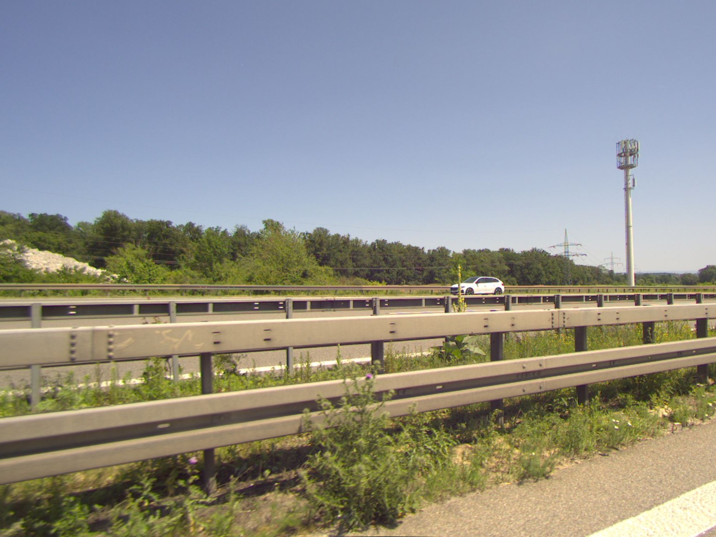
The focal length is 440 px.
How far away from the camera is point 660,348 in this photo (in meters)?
4.87

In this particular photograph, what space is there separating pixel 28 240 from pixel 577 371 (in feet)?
114

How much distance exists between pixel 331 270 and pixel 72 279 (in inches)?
1618

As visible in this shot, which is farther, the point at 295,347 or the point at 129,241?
the point at 129,241

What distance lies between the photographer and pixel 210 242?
206ft

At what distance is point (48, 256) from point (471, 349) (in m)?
61.3

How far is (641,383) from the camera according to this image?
5038 mm

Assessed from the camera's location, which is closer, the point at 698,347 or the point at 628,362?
the point at 628,362

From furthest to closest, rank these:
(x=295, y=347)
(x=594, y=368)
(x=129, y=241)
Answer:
1. (x=129, y=241)
2. (x=594, y=368)
3. (x=295, y=347)

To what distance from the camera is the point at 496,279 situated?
3286 centimetres

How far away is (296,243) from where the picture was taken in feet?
185

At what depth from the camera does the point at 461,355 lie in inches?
239

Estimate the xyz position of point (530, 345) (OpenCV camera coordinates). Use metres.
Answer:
(2.52, 1.09, 6.29)

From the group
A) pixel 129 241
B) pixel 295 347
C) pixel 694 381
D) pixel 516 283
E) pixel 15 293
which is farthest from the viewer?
pixel 129 241

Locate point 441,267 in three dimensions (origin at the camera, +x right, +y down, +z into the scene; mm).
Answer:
(11732, -162, 60989)

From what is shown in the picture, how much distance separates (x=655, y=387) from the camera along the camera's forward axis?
5019 mm

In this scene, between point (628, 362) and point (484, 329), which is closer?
point (484, 329)

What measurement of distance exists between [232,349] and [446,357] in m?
4.09

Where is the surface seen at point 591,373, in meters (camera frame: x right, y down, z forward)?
(2.36, 1.02, 4.29)

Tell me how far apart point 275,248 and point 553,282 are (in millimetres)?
32100

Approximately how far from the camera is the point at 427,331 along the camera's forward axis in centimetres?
362

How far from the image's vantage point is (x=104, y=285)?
1043 inches

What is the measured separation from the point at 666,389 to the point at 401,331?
379cm
